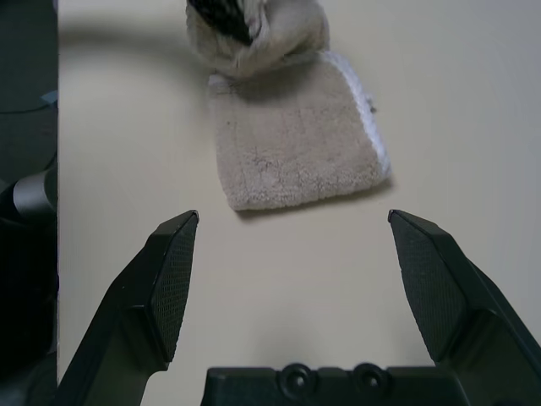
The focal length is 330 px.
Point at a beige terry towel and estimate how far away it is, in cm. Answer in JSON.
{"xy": [297, 137], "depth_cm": 24.4}
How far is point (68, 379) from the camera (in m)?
0.06
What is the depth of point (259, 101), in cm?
26.6
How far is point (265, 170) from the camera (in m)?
0.23
